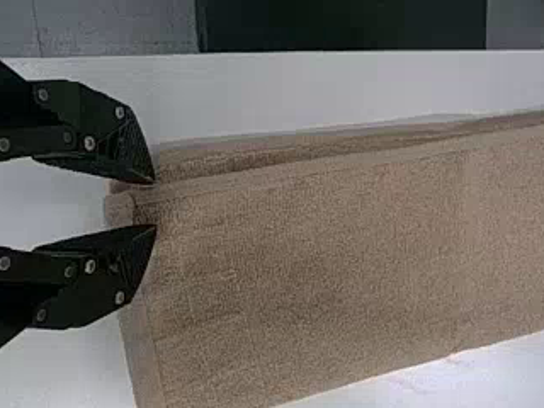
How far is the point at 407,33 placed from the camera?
0.726m

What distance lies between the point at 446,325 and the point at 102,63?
28.3 centimetres

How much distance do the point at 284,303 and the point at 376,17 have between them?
0.664 m

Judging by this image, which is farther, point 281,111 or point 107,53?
point 107,53

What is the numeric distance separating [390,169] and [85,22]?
37.02 inches

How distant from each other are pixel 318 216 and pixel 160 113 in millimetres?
113

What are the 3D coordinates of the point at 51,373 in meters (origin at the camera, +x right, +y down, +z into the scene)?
(-0.127, 0.098, 0.215)

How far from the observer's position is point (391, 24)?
0.715 metres

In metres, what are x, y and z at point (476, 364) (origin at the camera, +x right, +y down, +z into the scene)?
(0.166, 0.130, 0.292)

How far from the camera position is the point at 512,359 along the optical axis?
30.1 centimetres

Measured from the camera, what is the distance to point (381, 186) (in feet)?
0.792

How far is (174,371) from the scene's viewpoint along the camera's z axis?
0.730 ft

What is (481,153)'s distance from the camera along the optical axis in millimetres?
255

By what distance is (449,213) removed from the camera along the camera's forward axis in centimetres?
25.6

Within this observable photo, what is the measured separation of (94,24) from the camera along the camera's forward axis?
901 mm

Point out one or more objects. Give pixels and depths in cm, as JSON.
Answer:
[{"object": "brown towel", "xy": [340, 237], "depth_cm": 23.9}]

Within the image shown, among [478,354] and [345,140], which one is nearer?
[345,140]
